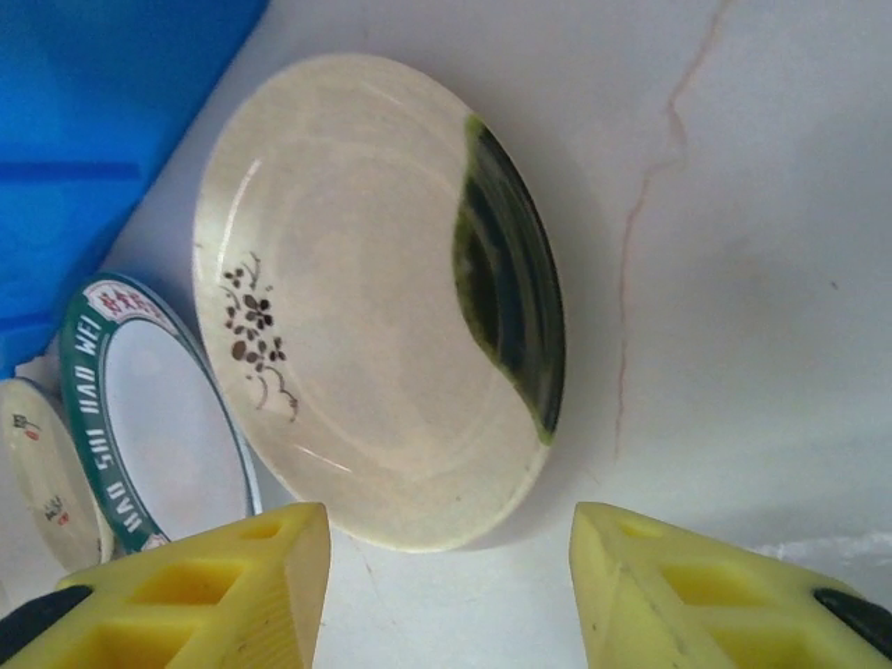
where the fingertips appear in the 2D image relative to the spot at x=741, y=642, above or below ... Above
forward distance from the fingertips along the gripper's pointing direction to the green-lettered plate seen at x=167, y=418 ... 0.162 meters
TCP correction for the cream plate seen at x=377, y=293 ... Left: 0.024 meters, then up: 0.003 meters
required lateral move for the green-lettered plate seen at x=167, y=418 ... Left
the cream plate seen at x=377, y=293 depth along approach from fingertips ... 0.098 meters
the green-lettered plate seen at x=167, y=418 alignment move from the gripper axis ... Left: 0.146 meters, then down: 0.094 meters
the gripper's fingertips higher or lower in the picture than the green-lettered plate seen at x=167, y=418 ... Lower
